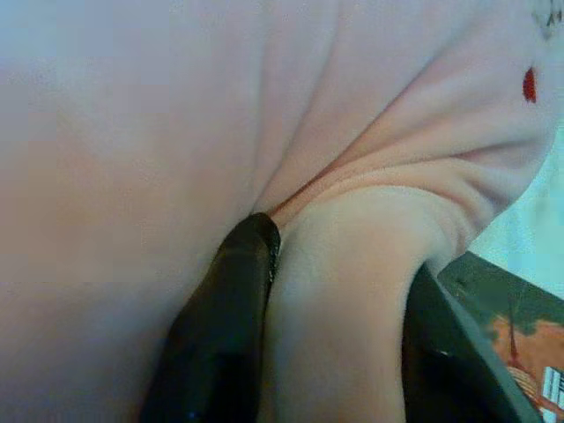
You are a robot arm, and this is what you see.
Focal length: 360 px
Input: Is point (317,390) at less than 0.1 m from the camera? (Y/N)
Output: Y
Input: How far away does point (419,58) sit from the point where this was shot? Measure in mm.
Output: From where the picture was taken, point (419,58) is about 95 mm away.
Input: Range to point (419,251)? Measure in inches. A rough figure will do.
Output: In this image, the depth of point (419,251) is roughly 3 in.
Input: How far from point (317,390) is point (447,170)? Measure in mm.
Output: The segment joining point (447,170) and point (317,390) has a length of 71 mm.
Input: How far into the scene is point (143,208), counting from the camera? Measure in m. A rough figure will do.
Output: From the lens, point (143,208) is about 0.07 m away.
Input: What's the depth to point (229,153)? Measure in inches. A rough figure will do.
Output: The distance between the lens and point (229,153) is 3 in.
